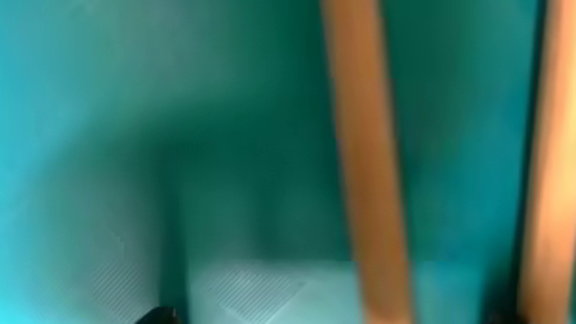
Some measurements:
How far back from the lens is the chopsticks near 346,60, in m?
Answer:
0.081 metres
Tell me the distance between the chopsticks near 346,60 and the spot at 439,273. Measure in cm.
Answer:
3.7 centimetres
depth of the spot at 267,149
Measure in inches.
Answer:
3.5 inches
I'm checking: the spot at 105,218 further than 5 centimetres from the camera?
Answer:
yes
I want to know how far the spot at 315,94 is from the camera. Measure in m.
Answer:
0.085 metres
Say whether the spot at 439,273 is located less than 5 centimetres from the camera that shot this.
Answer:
no
